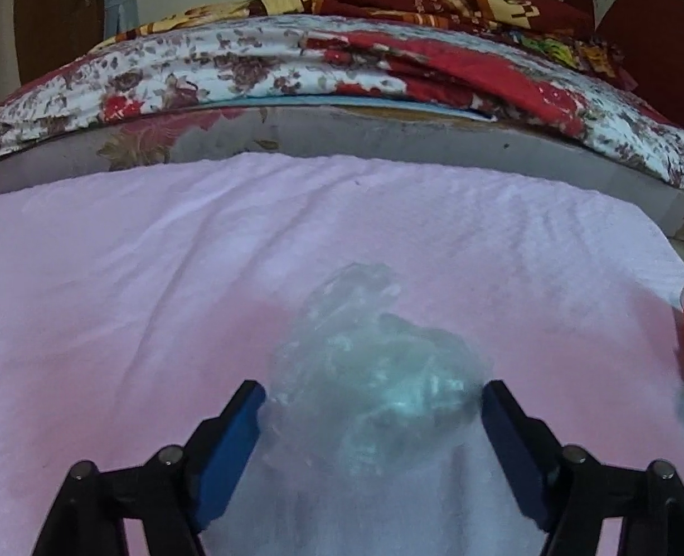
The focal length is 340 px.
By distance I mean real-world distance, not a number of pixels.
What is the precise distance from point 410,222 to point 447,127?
0.506 feet

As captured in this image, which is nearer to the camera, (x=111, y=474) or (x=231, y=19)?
(x=111, y=474)

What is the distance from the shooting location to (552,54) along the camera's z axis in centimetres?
78.1

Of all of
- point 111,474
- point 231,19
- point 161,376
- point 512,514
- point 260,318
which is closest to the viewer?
point 111,474

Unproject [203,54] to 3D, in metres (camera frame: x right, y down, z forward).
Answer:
(-0.146, -0.229, 0.275)

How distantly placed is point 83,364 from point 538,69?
2.007 feet

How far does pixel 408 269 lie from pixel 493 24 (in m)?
1.165

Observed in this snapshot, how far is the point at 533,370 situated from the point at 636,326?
10.6 centimetres

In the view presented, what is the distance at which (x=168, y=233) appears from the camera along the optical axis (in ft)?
0.685

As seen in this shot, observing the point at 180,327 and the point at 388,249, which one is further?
the point at 388,249

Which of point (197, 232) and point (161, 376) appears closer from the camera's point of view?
point (161, 376)

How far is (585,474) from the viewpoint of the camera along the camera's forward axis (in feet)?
0.179

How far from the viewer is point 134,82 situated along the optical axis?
272 mm

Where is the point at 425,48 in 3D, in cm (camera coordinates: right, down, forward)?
(8.2, -24.6, 29.5)

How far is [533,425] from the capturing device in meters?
0.079

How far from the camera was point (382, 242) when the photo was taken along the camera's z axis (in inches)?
8.18

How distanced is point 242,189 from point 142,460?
0.635 ft

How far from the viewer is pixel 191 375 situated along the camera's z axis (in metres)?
0.142

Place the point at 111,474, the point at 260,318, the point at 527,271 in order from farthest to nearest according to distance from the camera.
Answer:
1. the point at 527,271
2. the point at 260,318
3. the point at 111,474

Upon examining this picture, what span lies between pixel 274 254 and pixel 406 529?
0.517 ft

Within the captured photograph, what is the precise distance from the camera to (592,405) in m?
0.132

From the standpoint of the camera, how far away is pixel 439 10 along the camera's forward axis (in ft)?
2.918

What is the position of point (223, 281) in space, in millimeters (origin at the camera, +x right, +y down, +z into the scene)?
(-65, 2, 181)
